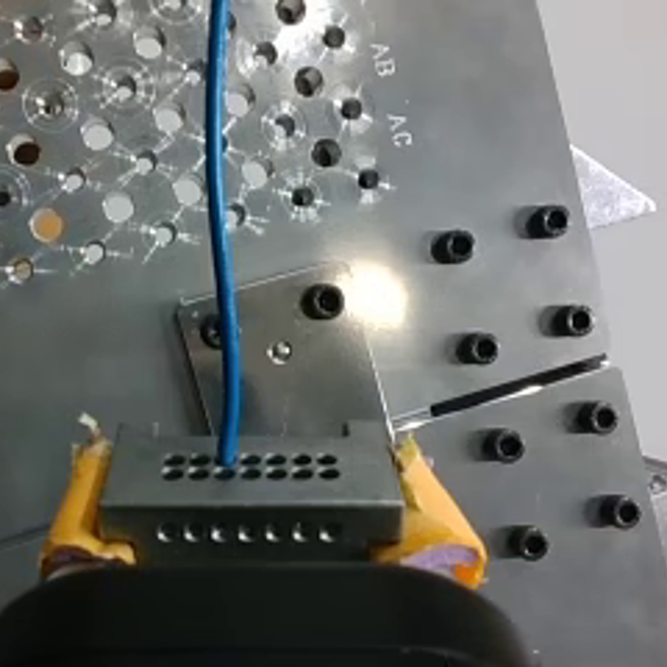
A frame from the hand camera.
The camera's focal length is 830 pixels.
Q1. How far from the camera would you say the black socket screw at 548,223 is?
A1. Roughly 9.7 inches

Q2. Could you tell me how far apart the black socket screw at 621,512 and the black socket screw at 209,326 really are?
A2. Roughly 5.4 inches

